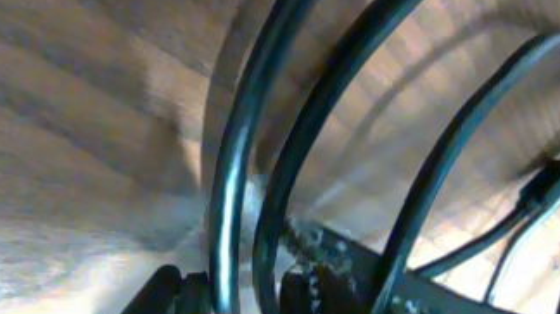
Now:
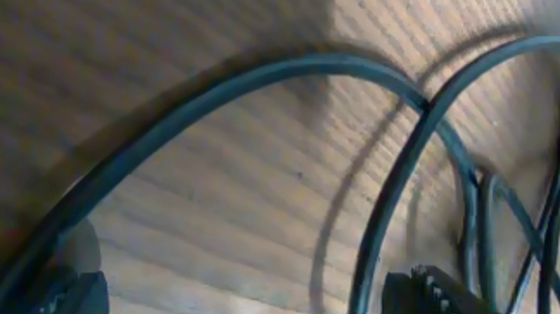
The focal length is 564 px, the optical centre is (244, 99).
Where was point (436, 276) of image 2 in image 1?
on the gripper
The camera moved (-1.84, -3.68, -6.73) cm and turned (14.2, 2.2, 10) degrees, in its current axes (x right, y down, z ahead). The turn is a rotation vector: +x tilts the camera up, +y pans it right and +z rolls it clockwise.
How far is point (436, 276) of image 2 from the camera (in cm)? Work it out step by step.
In image 1: it moves with the camera, so can't triangulate
Estimated depth ≈ 8.8 cm
